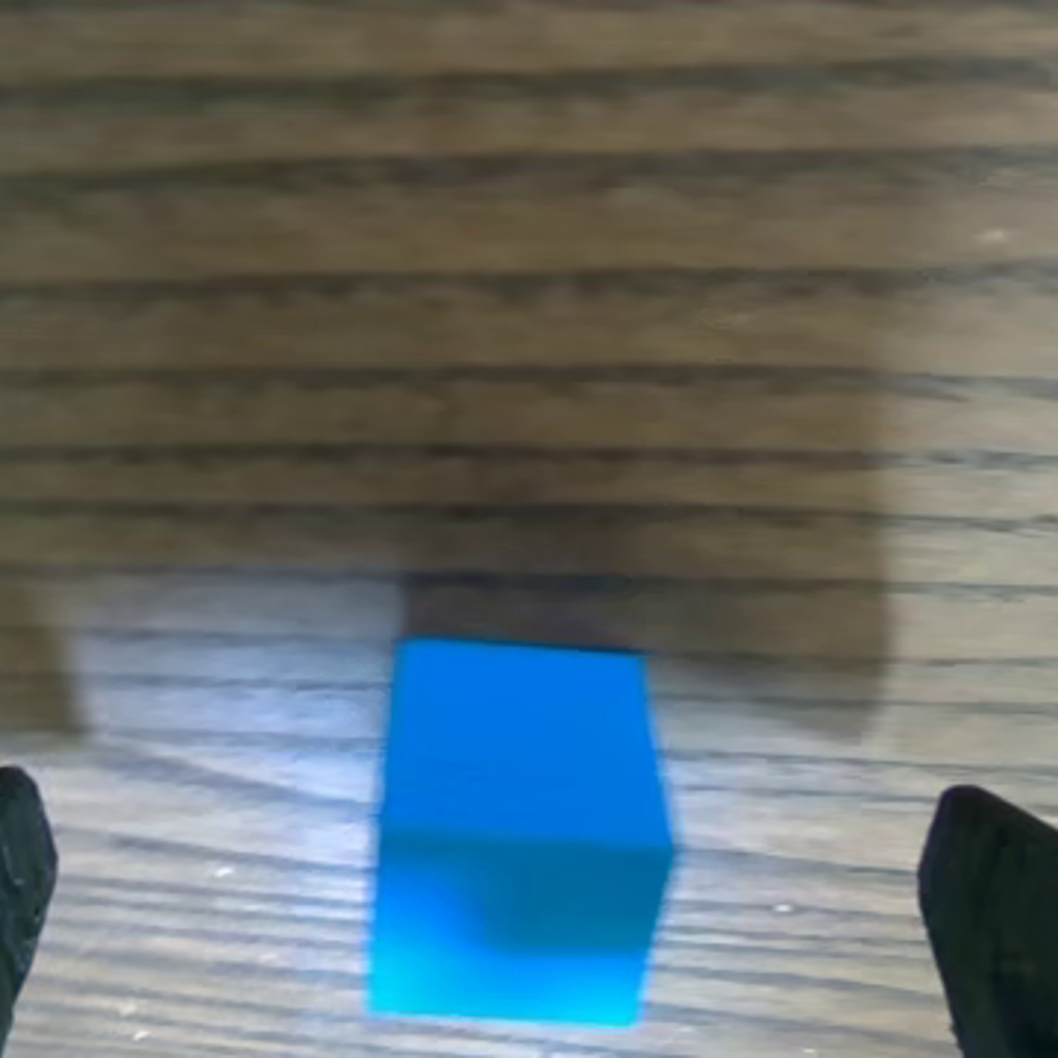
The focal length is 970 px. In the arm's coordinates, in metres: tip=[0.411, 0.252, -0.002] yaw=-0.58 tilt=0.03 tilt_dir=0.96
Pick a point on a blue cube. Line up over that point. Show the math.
Blue cube: at (521, 833)
Going straight down, the gripper lands at: (483, 835)
Offset right in the image ≈ 0.003 m
Offset up in the image ≈ 0.012 m
Image right, in the arm's axes = (cos(yaw), sin(yaw)) = (cos(-0.58), sin(-0.58)) = (0.836, -0.548)
Image up, in the arm's axes = (-sin(yaw), cos(yaw)) = (0.548, 0.836)
Move = offset right × image right + offset up × image up = 0.003 × (0.836, -0.548) + 0.012 × (0.548, 0.836) = (0.009, 0.008) m
Target = tip + move = (0.411, 0.252) + (0.009, 0.008) = (0.420, 0.260) m
Distance to move = √(0.009² + 0.008²) = 0.012 m
Lined up before moving (within 0.02 m)? 0.012 < 0.02, so yes
